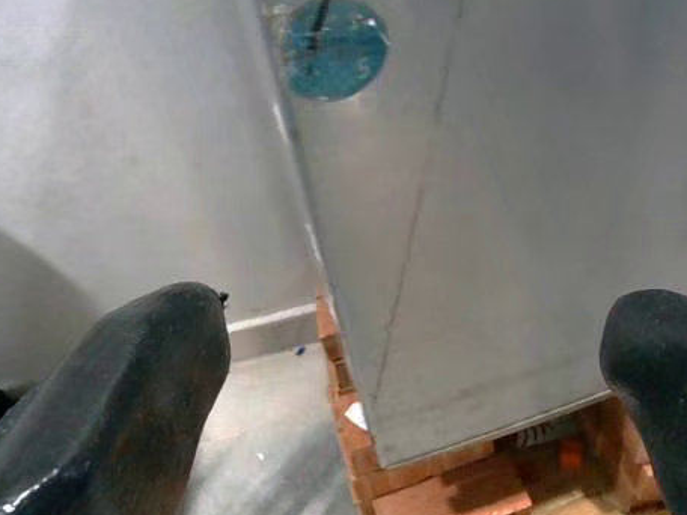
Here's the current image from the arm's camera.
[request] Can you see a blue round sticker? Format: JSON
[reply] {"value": true}
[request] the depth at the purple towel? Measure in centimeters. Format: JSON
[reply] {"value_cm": null}
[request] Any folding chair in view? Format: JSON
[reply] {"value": false}
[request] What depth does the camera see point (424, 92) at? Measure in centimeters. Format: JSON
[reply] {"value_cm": 44.4}
